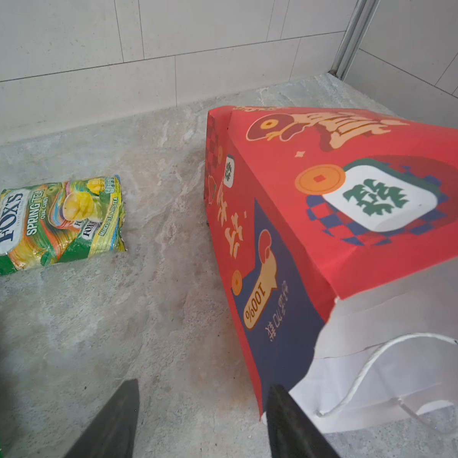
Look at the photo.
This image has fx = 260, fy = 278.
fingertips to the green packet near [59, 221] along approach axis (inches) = 7.6
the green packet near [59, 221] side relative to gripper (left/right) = left
